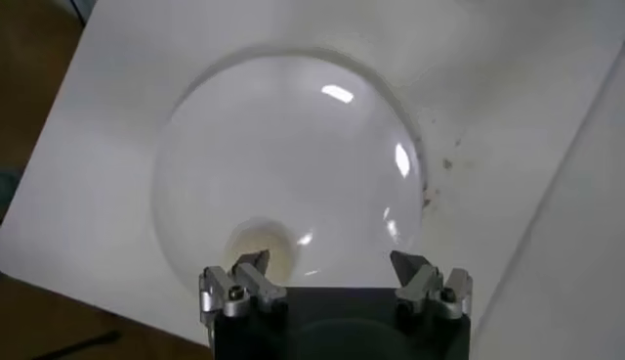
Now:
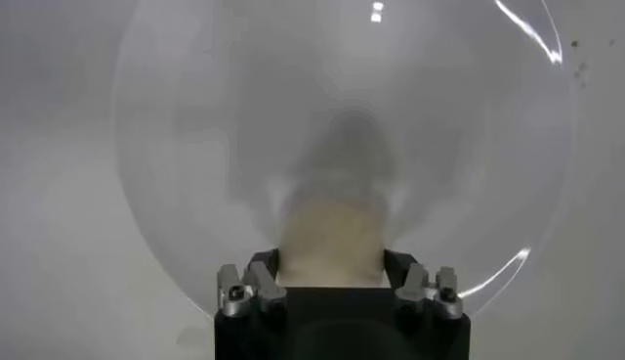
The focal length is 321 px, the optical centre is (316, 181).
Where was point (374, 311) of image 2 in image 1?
on the gripper
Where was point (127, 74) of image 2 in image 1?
[173, 123]
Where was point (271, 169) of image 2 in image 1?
[238, 203]
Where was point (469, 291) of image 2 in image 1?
hidden
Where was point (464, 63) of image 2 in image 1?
[371, 181]
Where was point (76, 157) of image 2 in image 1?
[121, 155]
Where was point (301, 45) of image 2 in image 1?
[281, 139]
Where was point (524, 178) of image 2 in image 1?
[382, 257]
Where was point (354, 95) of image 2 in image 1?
[302, 177]
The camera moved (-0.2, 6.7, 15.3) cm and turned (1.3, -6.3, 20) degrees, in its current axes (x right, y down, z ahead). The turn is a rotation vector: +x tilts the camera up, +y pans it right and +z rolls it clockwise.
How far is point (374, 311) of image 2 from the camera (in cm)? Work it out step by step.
Same point in image 1: it moves with the camera, so can't triangulate
Estimated depth ≈ 14.4 cm
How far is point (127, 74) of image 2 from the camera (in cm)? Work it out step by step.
Same point in image 1: (173, 123)
Lens distortion: small
Without the rotation = (173, 123) rotated by (-1.3, 6.3, -20) degrees = (204, 177)
Parallax in y = 177 - 74 = 103 px
Pixels from centre = 177 - 181 = -4 px
Depth = (focal length × move down - pixels from centre × move ahead) / parallax = (321 × 6.7 - (-4) × 15.3) / 103 = (2150.7 - (-61.2)) / 103 = 2211.9 / 103 = 21.5 cm
